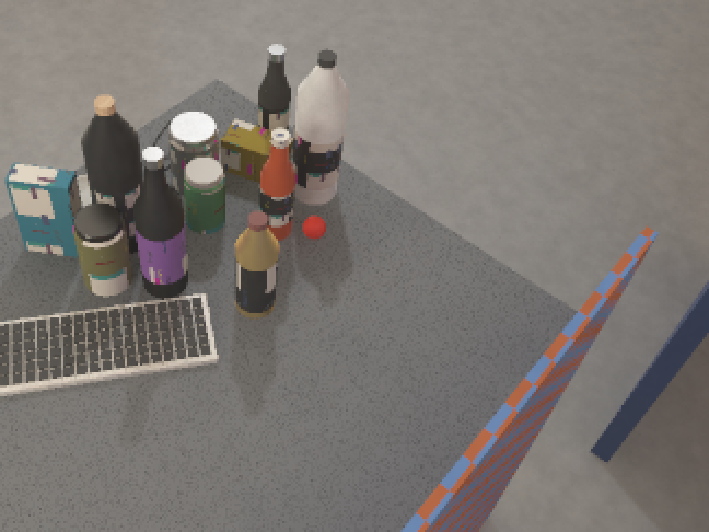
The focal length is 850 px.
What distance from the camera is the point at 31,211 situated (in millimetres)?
1348

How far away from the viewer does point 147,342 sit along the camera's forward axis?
1.33 metres

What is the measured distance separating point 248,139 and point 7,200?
1369mm

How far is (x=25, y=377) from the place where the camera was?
4.155 feet

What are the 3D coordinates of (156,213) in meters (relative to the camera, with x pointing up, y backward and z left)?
(0.078, -1.248, 0.296)

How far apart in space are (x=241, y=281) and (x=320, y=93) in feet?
1.09

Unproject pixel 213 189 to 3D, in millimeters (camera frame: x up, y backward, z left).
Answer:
(129, -1410, 238)

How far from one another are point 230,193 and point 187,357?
369 mm

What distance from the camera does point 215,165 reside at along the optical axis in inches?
55.94

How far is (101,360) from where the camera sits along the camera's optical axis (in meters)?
1.30

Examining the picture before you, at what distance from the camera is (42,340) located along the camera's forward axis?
130.9 centimetres

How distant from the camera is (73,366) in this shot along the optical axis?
128.7 centimetres

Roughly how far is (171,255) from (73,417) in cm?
28.5

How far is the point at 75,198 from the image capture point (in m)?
1.34

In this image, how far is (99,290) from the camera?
137.3 centimetres

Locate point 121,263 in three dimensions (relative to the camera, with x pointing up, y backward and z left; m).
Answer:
(0.004, -1.345, 0.375)
